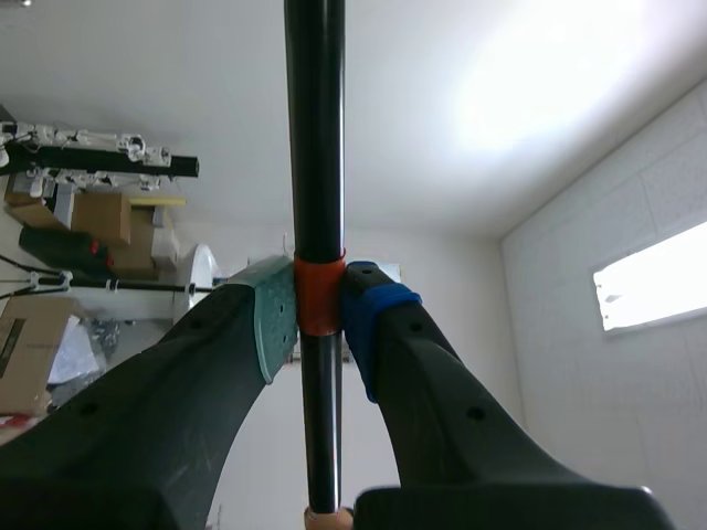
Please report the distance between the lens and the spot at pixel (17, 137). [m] 1.463 metres.
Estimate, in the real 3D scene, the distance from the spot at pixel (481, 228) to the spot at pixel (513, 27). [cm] 152.7 centimetres.
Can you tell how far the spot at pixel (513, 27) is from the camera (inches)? 49.8 inches.
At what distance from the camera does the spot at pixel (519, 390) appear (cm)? 259.4 centimetres.
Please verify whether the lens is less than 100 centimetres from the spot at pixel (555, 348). Nope.
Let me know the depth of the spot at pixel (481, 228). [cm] 268.3 centimetres.
